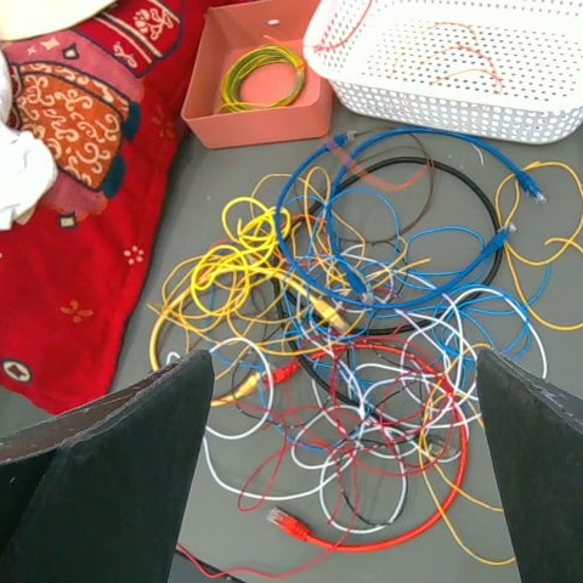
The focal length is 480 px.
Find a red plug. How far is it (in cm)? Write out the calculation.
Position in the image: (289, 522)
Edge pixels: (271, 511), (308, 537)
Span in pixels = √((308 − 271)² + (537 − 511)²) = 45 px
True span ≈ 4.2 cm
Distance from the camera = focal length × true span ÷ span in pixels = 480 × 4.2 ÷ 45 = 44.8 cm
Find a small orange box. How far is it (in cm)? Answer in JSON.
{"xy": [238, 29], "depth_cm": 68.4}
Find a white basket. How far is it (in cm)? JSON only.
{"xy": [419, 63], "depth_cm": 62.4}
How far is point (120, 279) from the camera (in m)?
0.559
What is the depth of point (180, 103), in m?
0.632
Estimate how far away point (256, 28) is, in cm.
68.3
